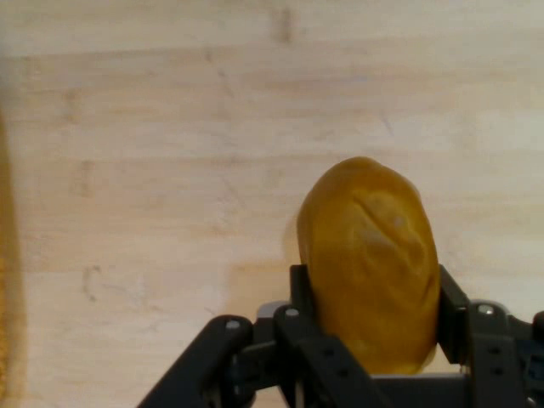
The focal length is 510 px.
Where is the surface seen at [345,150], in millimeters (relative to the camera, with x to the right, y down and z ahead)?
(45, -32, 314)

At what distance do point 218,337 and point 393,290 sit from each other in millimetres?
56

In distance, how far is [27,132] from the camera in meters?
0.345

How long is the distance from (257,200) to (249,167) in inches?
0.85

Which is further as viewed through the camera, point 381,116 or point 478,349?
point 381,116

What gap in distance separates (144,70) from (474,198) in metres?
0.221

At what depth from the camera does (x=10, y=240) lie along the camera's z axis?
33.8 cm

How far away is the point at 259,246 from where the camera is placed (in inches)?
12.37

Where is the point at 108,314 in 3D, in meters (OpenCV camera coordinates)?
(-0.102, 0.069, 0.323)

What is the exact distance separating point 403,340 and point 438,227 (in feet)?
0.531

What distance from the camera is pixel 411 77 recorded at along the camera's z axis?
12.34 inches

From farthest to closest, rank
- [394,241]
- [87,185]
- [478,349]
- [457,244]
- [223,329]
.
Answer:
[87,185]
[457,244]
[394,241]
[223,329]
[478,349]

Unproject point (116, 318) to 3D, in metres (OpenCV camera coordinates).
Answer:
(-0.097, 0.072, 0.322)

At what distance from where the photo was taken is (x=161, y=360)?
315 mm

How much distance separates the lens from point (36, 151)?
0.343 metres

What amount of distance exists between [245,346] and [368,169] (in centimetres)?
7.5

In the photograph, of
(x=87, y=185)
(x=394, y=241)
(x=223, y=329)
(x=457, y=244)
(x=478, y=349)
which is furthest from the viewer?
(x=87, y=185)

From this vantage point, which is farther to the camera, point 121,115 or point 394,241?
point 121,115

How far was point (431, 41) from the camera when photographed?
0.315 m

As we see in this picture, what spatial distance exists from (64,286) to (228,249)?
10.9cm

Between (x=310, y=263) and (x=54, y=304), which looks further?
(x=54, y=304)

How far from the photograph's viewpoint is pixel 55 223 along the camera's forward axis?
33.5cm

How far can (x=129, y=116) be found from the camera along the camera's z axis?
337 mm
